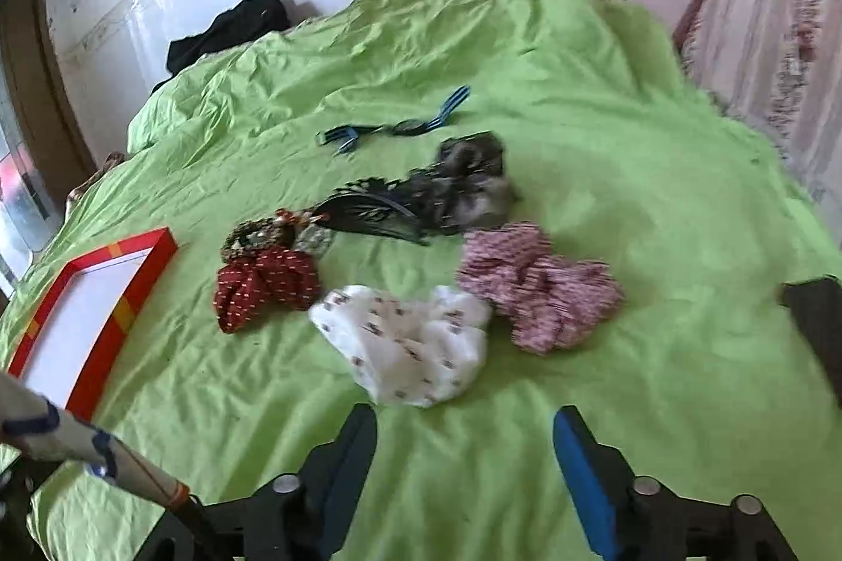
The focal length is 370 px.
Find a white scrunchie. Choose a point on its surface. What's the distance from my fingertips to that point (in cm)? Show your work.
Where the fingertips would meet: pixel (467, 416), depth ≈ 12.9 cm
White scrunchie: pixel (411, 345), depth ≈ 18.1 cm
Ahead = object depth − fingertip depth = 18.1 − 12.9 = 5.2 cm
Right of the fingertips ≈ -2.7 cm
Down from the fingertips ≈ -2.1 cm
Straight-line distance = √(ahead² + right² + down²) = √(5.2² + (-2.7)² + (-2.1)²) = 6.2 cm
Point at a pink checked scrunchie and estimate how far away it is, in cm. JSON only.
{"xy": [537, 285], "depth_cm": 20.5}
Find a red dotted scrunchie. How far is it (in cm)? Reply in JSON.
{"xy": [266, 285], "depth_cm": 24.3}
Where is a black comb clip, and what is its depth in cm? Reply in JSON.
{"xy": [374, 213], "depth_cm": 29.7}
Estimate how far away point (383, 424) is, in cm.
18.4
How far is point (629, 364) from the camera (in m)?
0.194
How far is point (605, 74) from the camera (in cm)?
40.2
